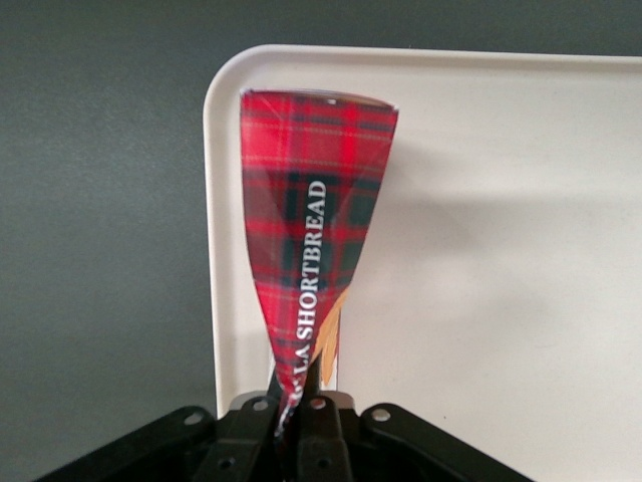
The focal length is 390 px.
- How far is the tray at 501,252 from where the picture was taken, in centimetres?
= 21.7
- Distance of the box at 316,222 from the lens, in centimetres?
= 10.0
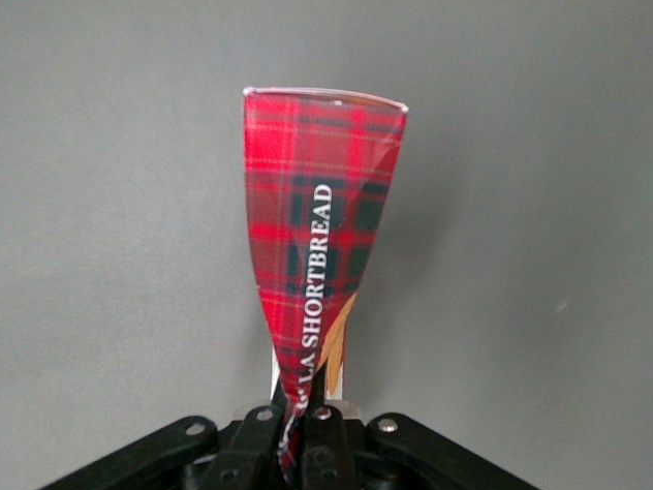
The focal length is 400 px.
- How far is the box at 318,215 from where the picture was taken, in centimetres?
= 10.4
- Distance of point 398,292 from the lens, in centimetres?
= 28.7
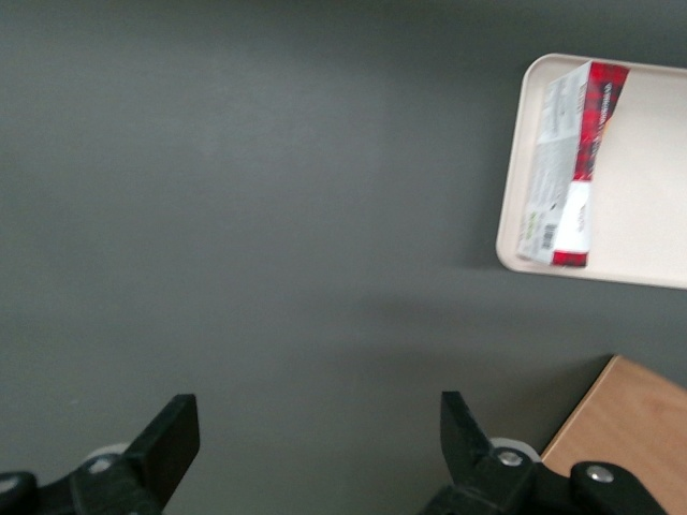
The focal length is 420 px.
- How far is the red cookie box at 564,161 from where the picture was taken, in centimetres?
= 46.5
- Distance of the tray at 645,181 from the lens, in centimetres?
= 52.9
